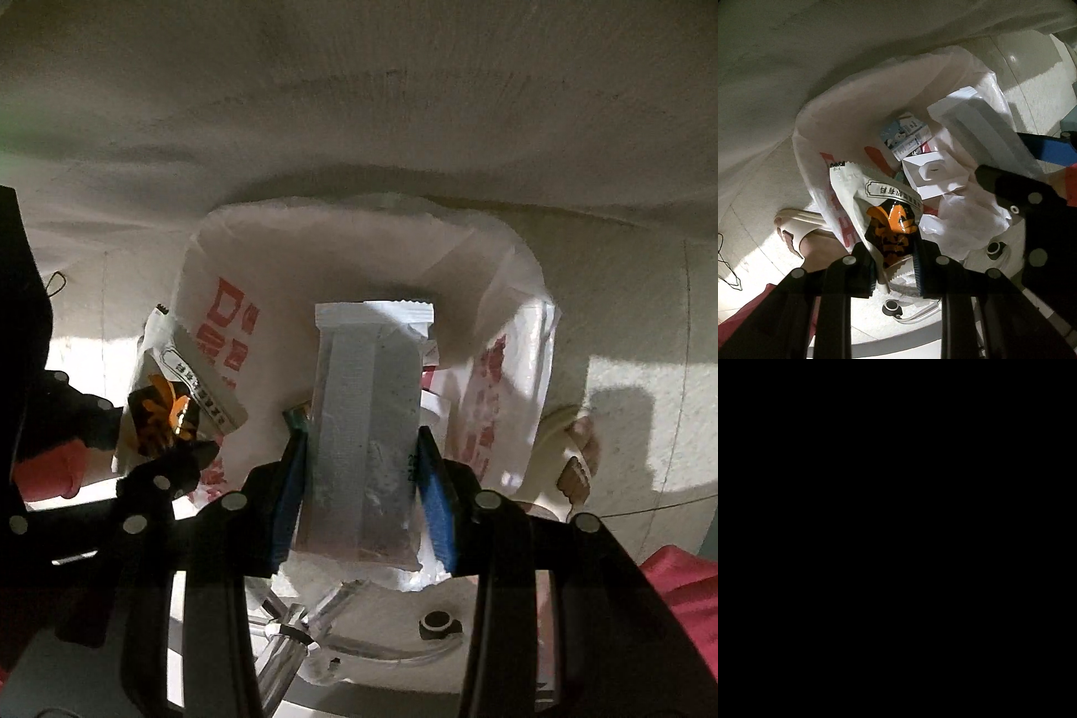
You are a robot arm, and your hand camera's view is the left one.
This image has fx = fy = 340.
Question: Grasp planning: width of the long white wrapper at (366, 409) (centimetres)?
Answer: Just about 3.7 cm.

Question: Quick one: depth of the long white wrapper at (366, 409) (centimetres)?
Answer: About 11.8 cm from the camera.

